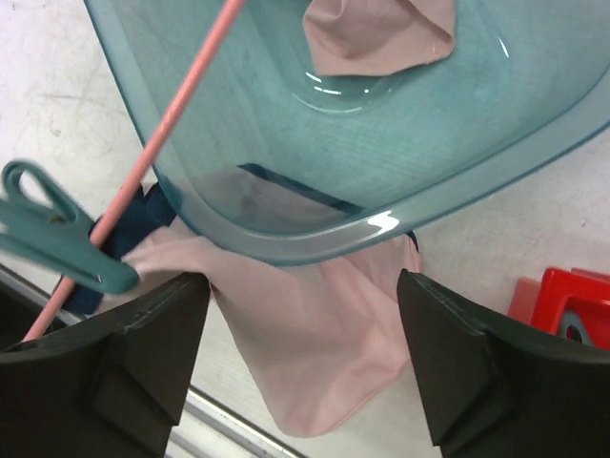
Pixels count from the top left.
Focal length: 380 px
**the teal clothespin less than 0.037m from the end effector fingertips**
Nope.

